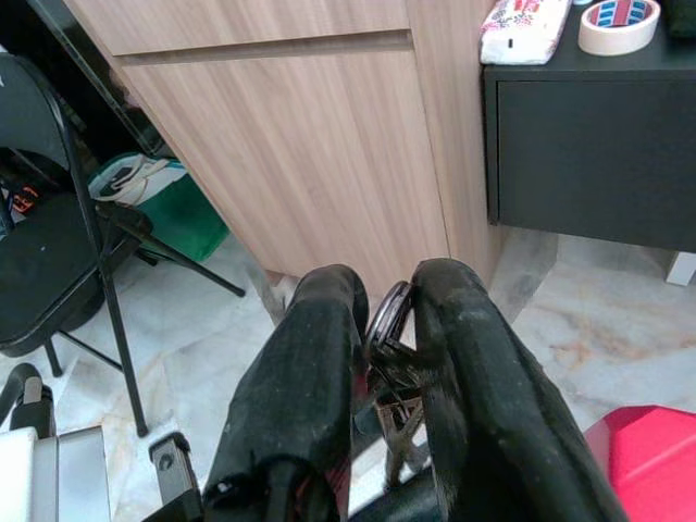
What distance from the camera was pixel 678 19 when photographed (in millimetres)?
544

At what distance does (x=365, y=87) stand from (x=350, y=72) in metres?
0.027

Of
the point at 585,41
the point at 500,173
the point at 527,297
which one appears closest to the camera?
the point at 585,41

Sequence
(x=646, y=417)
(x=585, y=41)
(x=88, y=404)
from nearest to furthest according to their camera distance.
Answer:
(x=646, y=417) < (x=585, y=41) < (x=88, y=404)

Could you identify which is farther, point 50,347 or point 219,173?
point 50,347

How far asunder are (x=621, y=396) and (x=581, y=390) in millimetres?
67

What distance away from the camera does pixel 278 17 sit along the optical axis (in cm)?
53.0

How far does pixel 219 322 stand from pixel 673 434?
1015mm

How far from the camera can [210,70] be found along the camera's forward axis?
0.661m

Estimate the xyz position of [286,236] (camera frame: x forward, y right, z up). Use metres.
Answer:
(1.045, -0.143, 0.045)

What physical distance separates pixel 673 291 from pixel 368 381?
1.039 m

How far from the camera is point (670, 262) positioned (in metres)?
0.929

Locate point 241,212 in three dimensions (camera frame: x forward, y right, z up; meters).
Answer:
(1.034, -0.246, 0.100)

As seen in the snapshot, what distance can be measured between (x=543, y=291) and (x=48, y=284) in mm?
1032

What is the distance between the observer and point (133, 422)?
1075mm

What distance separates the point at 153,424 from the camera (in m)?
1.058

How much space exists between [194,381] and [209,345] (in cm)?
9.7

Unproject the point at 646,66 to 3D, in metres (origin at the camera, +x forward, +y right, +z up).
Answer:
(0.567, 0.386, 0.243)

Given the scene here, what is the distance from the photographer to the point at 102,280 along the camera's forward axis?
2.934ft

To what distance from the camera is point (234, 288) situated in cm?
118.0

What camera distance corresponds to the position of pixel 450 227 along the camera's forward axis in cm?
73.4

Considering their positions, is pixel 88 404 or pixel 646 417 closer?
pixel 646 417

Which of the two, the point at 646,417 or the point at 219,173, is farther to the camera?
the point at 219,173
